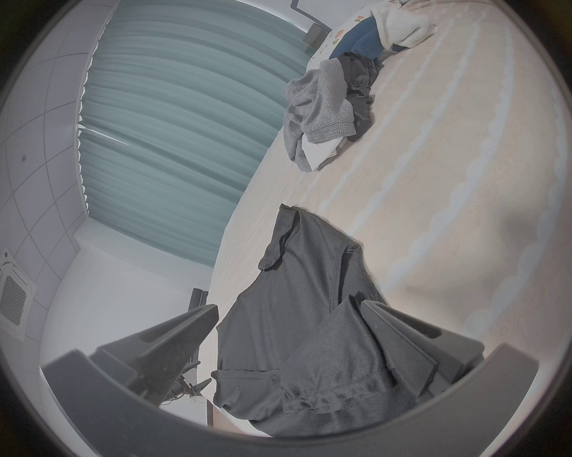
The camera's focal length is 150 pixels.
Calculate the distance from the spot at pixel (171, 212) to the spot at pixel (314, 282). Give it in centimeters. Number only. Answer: 218.2
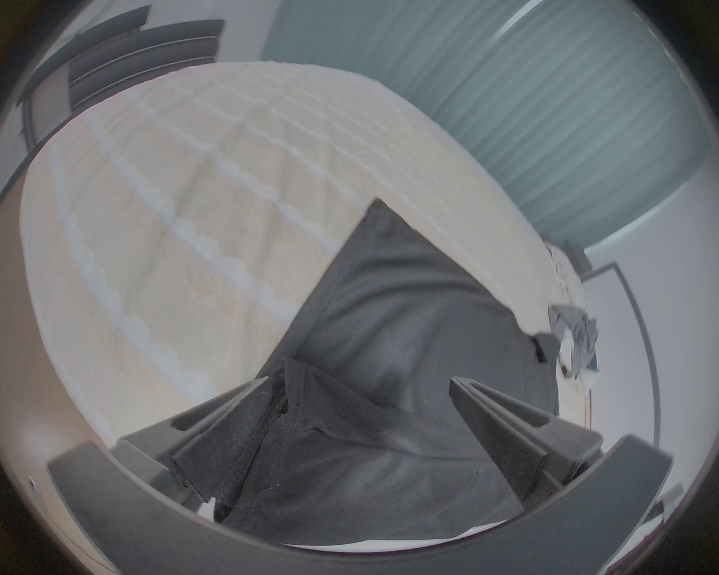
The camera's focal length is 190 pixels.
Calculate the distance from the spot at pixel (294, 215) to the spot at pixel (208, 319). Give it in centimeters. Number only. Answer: 11.5
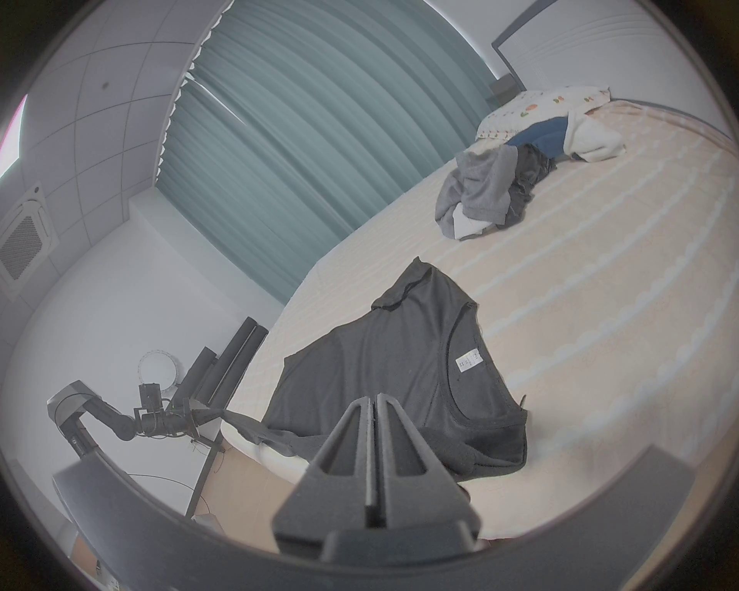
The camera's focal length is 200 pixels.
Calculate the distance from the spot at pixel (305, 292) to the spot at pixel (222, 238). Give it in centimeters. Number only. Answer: 182.0
